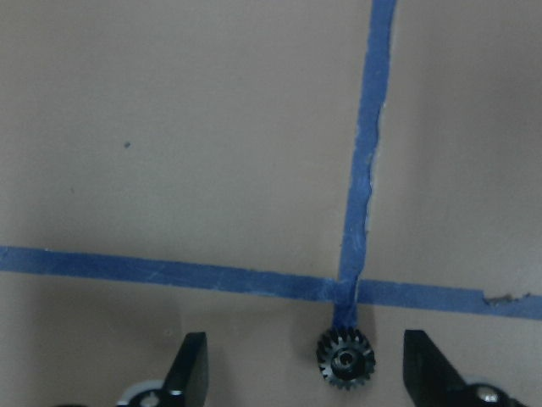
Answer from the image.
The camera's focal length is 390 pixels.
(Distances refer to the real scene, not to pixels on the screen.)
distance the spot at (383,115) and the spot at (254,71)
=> About 5 cm.
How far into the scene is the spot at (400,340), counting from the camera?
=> About 16 cm.
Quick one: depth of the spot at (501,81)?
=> About 15 cm.
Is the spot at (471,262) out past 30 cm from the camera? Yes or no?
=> No.
